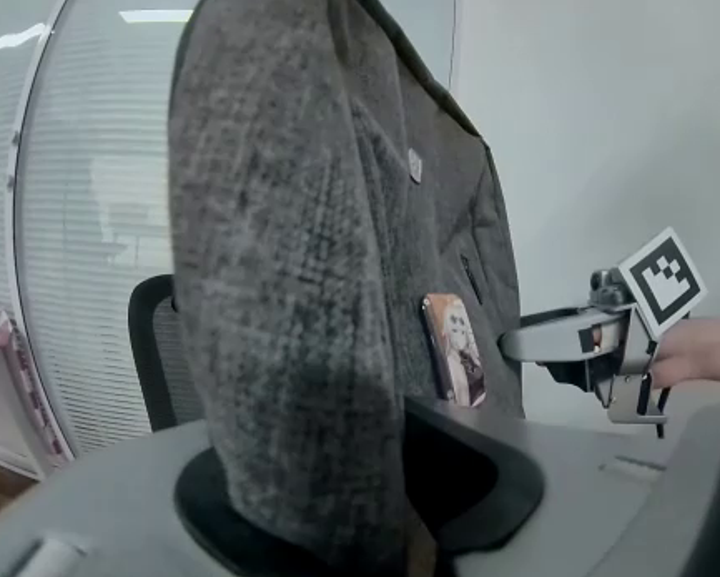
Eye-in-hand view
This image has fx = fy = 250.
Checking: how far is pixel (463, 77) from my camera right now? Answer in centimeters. Roughly 56.7 cm.
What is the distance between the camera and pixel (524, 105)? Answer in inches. Roughly 24.2 in.
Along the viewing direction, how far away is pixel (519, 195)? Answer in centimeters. Pixel (519, 195) sits about 68.1 cm away.
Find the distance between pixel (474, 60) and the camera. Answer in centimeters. Depth: 55.9 cm.
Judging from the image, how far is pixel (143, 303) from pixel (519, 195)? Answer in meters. Around 0.984 m.
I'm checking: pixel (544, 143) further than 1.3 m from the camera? no
